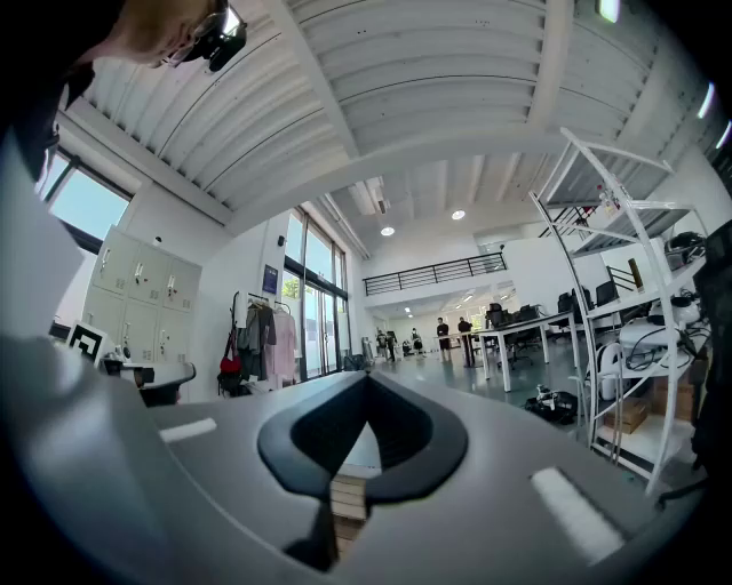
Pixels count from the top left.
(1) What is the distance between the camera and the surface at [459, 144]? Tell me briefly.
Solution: From the lens, the surface at [459, 144] is about 48.6 inches away.
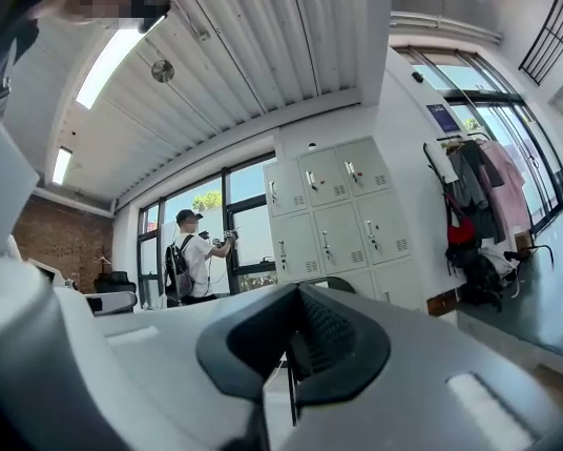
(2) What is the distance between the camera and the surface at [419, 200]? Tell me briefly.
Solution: From the lens, the surface at [419, 200] is about 44.8 inches away.
